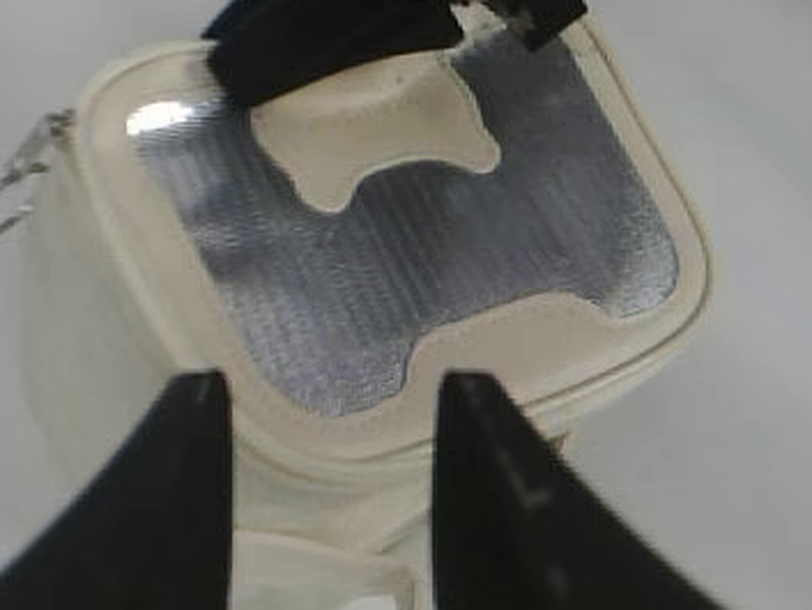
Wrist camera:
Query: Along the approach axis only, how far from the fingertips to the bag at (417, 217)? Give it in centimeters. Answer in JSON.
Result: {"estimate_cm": 16.2}
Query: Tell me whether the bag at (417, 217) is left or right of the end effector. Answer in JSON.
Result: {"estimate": "right"}
